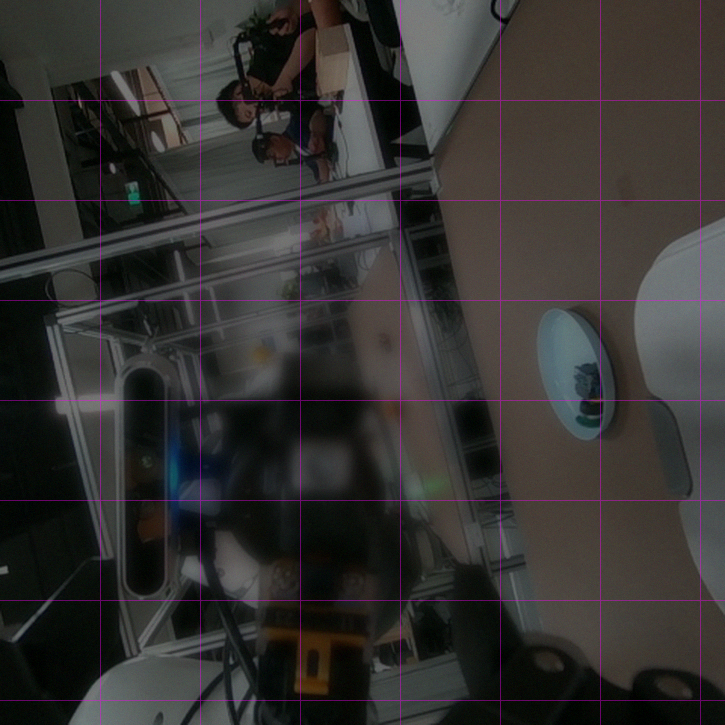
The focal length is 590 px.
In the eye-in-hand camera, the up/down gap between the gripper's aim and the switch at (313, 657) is 66 millimetres down.
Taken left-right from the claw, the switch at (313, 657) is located 5 millimetres right.
